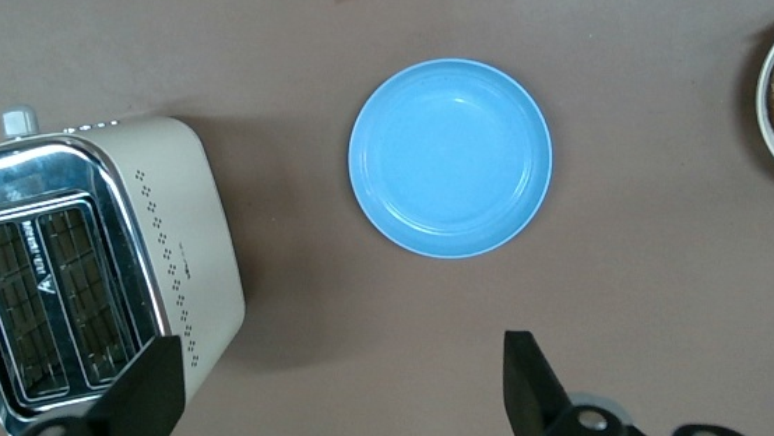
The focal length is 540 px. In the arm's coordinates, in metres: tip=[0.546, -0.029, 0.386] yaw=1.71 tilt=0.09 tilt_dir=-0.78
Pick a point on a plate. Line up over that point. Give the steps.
Plate: pixel (450, 141)
Where the gripper would land: (398, 147)
Offset right in the picture ~ 0.051 m
Offset up in the picture ~ 0.006 m
Picture right, in the arm's axes = (cos(yaw), sin(yaw)) = (cos(1.71), sin(1.71)) = (-0.139, 0.990)
Picture up, in the arm's axes = (-sin(yaw), cos(yaw)) = (-0.990, -0.139)
Move = offset right * picture right + offset up * picture up = 0.051 * (-0.139, 0.990) + 0.006 * (-0.990, -0.139) = (-0.013, 0.050) m
Goal = tip + move = (0.546, -0.029) + (-0.013, 0.050) = (0.533, 0.021) m
Length of the move = sqrt((-0.013)**2 + 0.050**2) = 0.052 m
Lined up to begin with (within 0.02 m)? 0.052 >= 0.02, so no
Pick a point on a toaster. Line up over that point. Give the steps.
Toaster: pixel (84, 238)
Where the gripper would land: (398, 147)
Offset right in the picture ~ -0.230 m
Offset up in the picture ~ -0.041 m
Picture right, in the arm's axes = (cos(yaw), sin(yaw)) = (cos(1.71), sin(1.71)) = (-0.139, 0.990)
Picture up, in the arm's axes = (-sin(yaw), cos(yaw)) = (-0.990, -0.139)
Move = offset right * picture right + offset up * picture up = -0.230 * (-0.139, 0.990) + (-0.041) * (-0.990, -0.139) = (0.073, -0.222) m
Goal = tip + move = (0.546, -0.029) + (0.073, -0.222) = (0.619, -0.251) m
Length of the move = sqrt(0.073**2 + (-0.222)**2) = 0.234 m
Lined up to begin with (within 0.02 m)? 0.234 >= 0.02, so no
